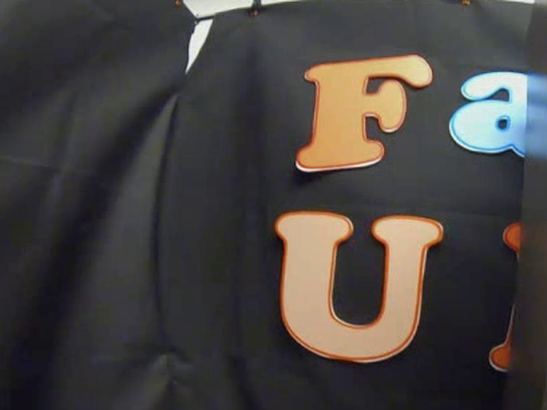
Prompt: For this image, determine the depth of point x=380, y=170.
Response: 867 millimetres.

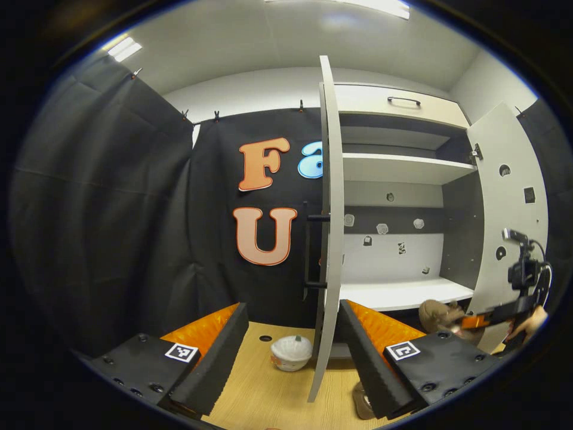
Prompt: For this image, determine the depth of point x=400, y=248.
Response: 670 millimetres.

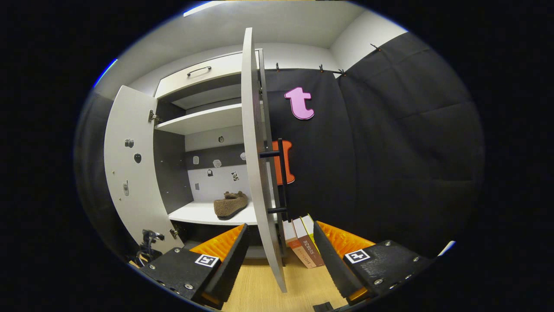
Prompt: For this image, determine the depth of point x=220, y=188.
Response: 749 millimetres.

